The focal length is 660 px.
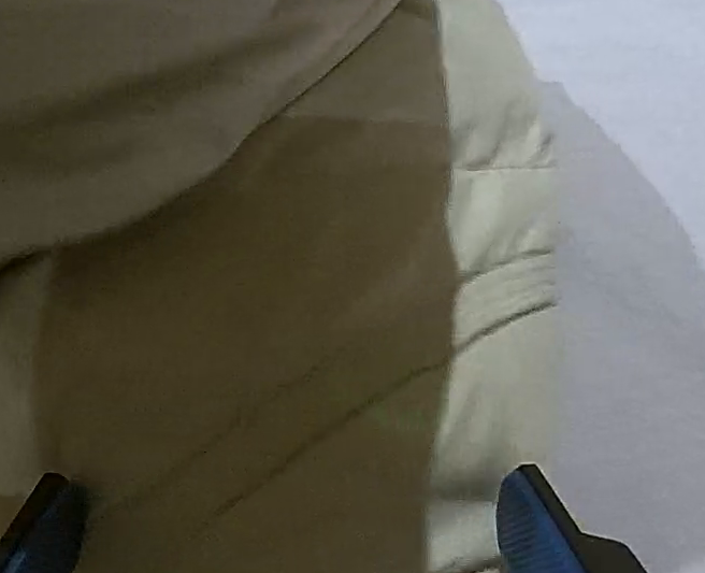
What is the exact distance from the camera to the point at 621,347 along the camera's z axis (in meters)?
0.166

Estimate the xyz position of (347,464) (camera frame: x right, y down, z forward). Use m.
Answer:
(-0.001, 0.031, 0.113)

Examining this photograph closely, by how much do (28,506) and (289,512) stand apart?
0.147ft

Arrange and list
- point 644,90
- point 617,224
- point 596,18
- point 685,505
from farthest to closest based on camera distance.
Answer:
point 596,18 > point 644,90 > point 617,224 > point 685,505

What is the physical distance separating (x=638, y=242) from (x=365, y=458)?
0.420 feet

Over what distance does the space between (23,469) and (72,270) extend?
0.037m

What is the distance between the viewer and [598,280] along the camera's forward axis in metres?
0.187

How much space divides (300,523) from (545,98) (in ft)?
0.737

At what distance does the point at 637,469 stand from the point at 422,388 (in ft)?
0.207

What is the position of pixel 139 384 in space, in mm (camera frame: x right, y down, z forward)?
(-36, 17, 108)

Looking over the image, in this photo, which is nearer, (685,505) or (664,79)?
(685,505)

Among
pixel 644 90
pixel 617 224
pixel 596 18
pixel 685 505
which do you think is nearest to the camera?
pixel 685 505

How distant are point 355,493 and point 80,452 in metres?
0.049

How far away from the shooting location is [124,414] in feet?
0.353

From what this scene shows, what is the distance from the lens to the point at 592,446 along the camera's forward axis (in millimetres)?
147

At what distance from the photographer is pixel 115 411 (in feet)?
0.352

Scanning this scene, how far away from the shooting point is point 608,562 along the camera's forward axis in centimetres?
8.3

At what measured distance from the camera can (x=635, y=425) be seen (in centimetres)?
14.8

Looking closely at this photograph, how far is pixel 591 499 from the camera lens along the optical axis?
0.137m

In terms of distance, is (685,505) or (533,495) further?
(685,505)

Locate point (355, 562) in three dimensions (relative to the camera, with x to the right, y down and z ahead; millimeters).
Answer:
(1, 49, 112)

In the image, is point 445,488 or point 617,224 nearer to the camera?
point 445,488

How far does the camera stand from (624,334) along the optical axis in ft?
0.555
